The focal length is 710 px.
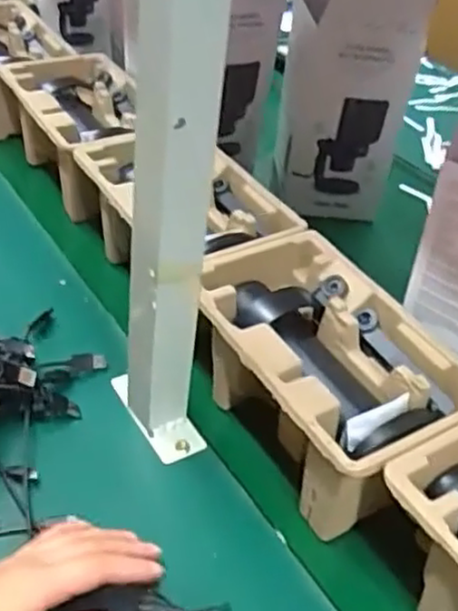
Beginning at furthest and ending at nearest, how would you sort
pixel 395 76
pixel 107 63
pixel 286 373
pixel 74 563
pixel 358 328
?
pixel 107 63
pixel 395 76
pixel 358 328
pixel 286 373
pixel 74 563

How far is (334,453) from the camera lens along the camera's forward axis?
1.550ft

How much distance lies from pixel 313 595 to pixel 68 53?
2.381ft

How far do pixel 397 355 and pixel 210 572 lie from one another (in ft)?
0.70

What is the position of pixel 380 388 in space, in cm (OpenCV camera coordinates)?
(11.5, 6.3, 55.0)

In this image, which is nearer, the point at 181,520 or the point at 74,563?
the point at 74,563

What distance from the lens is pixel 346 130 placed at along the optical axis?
2.587 feet

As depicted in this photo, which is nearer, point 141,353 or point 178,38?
point 178,38

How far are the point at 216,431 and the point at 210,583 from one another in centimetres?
15.0

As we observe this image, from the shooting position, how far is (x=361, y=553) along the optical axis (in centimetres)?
53.3

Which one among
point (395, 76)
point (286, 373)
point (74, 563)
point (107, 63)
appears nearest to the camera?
point (74, 563)

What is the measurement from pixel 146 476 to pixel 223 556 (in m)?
0.09

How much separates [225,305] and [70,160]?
0.31 m

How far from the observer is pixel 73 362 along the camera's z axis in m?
0.61

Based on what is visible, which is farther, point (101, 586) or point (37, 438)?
point (37, 438)

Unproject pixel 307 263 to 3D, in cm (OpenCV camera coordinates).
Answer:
(7.1, -3.9, 64.5)

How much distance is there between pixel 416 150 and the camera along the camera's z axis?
1.01 m

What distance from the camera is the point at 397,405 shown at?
0.51 metres

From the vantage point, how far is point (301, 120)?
0.81 metres

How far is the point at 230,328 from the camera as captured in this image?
21.25 inches

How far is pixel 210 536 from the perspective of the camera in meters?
0.52

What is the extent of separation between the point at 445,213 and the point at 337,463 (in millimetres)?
215

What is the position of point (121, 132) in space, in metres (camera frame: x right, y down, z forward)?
(-0.117, -0.189, 0.759)
